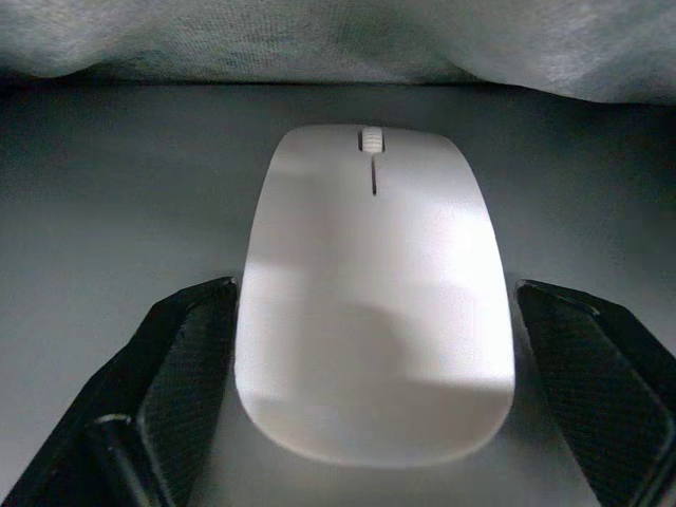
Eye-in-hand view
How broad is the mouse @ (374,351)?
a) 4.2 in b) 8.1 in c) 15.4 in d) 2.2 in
d) 2.2 in
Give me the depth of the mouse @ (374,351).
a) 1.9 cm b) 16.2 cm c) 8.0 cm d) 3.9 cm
c) 8.0 cm
